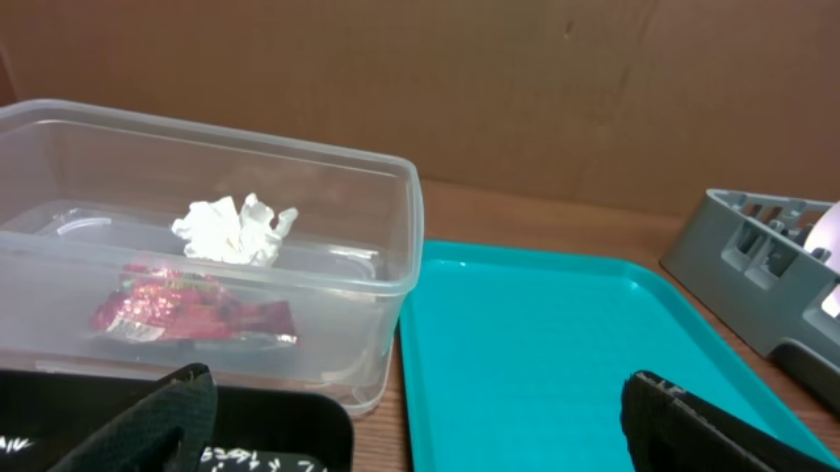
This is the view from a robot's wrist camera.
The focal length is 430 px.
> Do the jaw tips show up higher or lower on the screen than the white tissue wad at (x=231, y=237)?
Lower
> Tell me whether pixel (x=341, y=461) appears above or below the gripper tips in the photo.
Below
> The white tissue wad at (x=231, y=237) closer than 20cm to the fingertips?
No
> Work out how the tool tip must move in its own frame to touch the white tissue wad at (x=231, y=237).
14.5cm left, 7.2cm down and 22.1cm forward
